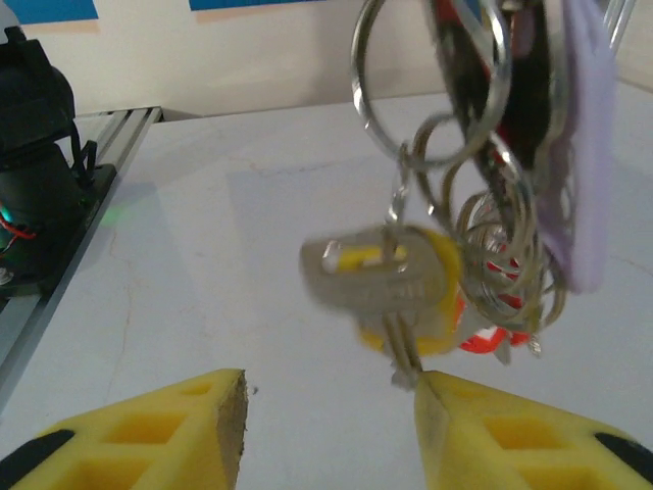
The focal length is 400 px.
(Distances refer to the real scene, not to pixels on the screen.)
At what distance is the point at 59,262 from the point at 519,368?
0.329 meters

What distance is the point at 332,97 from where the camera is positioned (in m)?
0.653

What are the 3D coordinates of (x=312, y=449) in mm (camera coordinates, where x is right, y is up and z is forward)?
(-6, -99, 193)

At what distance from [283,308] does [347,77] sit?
48.5 centimetres

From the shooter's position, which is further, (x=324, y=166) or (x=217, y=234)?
(x=324, y=166)

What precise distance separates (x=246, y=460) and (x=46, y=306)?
0.195m

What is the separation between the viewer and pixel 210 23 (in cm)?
56.3

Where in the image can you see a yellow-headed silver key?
(441,276)

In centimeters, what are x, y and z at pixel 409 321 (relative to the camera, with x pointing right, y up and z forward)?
(1.6, -1.4, 7.5)

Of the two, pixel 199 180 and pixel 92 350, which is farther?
pixel 199 180

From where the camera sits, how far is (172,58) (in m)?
0.583

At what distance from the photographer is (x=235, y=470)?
85 millimetres

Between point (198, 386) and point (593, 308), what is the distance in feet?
0.859

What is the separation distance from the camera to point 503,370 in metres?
0.222

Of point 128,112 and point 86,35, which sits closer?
point 86,35

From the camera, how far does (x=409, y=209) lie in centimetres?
35.5

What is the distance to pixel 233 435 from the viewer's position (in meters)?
0.083

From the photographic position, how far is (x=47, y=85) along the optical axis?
0.295 metres
